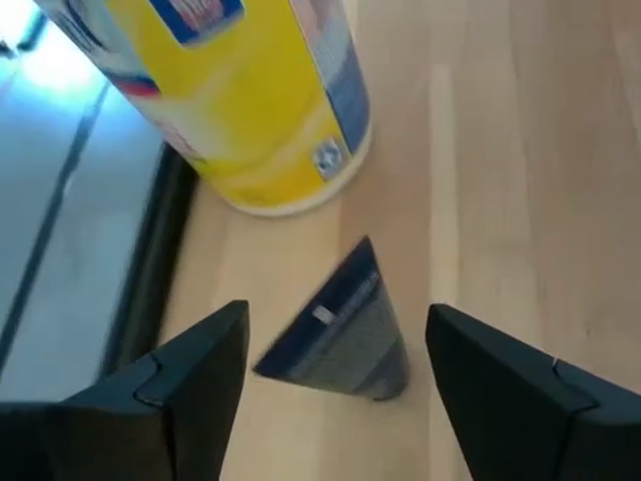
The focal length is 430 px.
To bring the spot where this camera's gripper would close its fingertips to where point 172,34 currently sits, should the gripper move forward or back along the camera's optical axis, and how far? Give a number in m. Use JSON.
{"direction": "forward", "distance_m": 0.026}

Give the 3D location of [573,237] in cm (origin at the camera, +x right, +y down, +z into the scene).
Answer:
(11.3, -0.1, 19.9)

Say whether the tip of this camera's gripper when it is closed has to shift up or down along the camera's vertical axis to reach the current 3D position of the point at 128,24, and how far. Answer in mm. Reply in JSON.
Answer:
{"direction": "up", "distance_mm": 87}

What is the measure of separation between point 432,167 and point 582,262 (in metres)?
0.084

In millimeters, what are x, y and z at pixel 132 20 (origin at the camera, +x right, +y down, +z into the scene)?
(-57, -67, 129)

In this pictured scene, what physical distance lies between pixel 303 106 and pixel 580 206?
5.30 inches

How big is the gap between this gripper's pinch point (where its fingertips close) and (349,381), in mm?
44

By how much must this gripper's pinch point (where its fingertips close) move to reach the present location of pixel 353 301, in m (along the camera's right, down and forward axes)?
(0.005, -0.004, 0.009)

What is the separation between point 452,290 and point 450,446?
67 millimetres

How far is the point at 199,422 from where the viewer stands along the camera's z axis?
6.9 cm

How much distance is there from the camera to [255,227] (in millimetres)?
250

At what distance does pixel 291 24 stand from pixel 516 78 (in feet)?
0.489

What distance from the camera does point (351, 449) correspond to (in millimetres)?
186

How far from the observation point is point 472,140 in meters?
0.235

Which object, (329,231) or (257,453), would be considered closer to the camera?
(257,453)

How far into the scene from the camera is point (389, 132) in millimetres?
252

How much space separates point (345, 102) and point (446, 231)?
0.262ft

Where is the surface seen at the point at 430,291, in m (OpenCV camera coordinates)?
(0.052, 0.024, 0.207)

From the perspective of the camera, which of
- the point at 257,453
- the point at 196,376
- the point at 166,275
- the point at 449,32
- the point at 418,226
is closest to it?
the point at 196,376

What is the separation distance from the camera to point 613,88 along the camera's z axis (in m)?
0.225

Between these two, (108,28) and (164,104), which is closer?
(108,28)

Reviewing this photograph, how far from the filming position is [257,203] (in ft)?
0.762

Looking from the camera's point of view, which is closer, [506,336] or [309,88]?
[506,336]

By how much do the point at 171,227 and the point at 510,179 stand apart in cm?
18.7

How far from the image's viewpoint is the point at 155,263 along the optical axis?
0.783 feet

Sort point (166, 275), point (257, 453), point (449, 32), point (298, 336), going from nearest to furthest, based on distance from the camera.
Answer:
1. point (298, 336)
2. point (257, 453)
3. point (166, 275)
4. point (449, 32)

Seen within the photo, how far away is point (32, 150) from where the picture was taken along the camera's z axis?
6.007 feet
